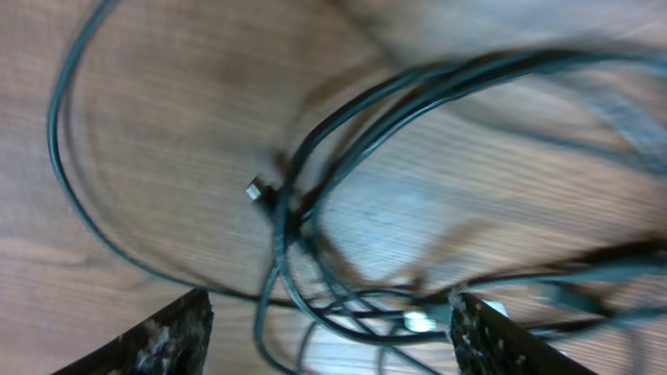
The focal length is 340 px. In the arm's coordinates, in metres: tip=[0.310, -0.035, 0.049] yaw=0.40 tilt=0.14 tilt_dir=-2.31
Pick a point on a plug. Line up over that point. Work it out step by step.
Plug: pixel (255, 190)
Where the gripper would land: (350, 200)
Error right in the picture: about -0.042 m
Error up in the picture: about 0.001 m
Picture right, in the arm's axes = (cos(yaw), sin(yaw)) = (cos(0.40), sin(0.40)) = (0.921, 0.389)
Picture up, in the arm's axes = (-sin(yaw), cos(yaw)) = (-0.389, 0.921)
Move = error right * picture right + error up * picture up = -0.042 * (0.921, 0.389) + 0.001 * (-0.389, 0.921) = (-0.039, -0.015) m
New position = tip + move = (0.310, -0.035) + (-0.039, -0.015) = (0.271, -0.050) m
Distance to move = sqrt((-0.039)^2 + (-0.015)^2) = 0.042 m
Lined up before the move (within 0.02 m)? 0.042 >= 0.02, so no
